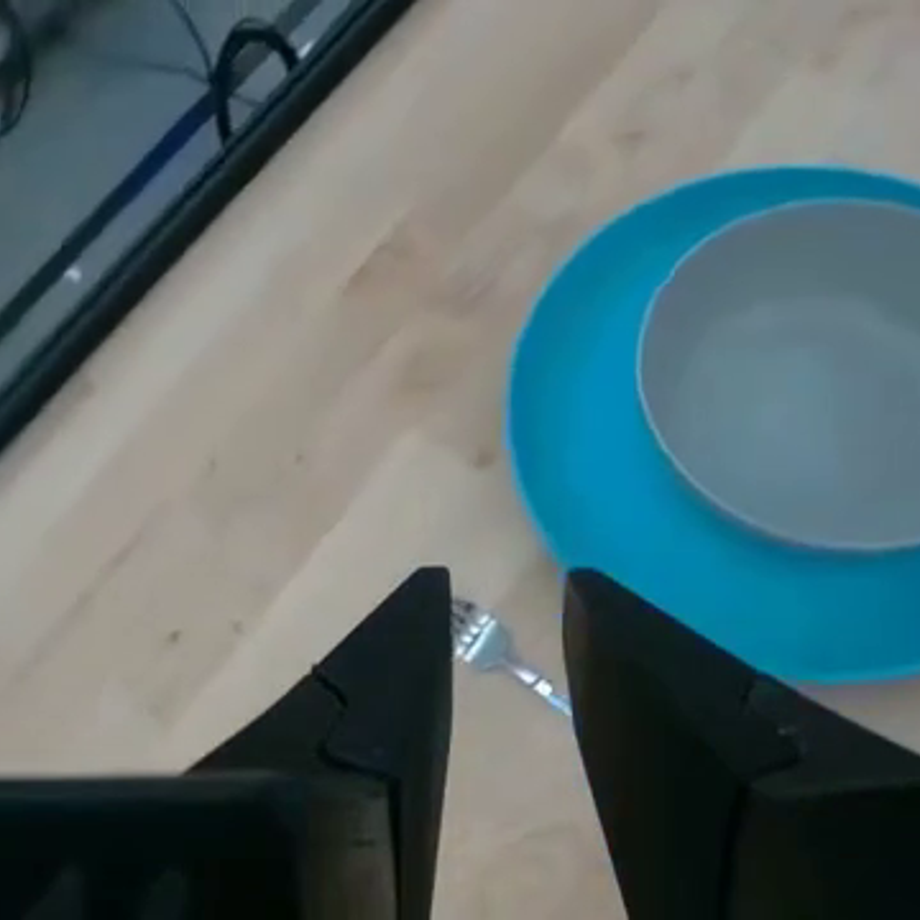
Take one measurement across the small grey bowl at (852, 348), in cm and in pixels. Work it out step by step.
True size: about 14.9 cm
Edge pixels: (853, 200), (853, 548)
Size in the image = 548 - 200 = 348 px
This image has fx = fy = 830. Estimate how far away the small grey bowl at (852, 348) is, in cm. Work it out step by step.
Distance from the camera = focal length * true size / size in the image = 830 * 14.9 / 348 = 35.5 cm
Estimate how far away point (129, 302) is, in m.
0.513
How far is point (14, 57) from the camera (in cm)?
202.5
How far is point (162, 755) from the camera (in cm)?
39.7
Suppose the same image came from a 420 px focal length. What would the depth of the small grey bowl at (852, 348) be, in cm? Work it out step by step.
Distance from the camera = focal length * true size / size in the image = 420 * 14.9 / 348 = 18.0 cm
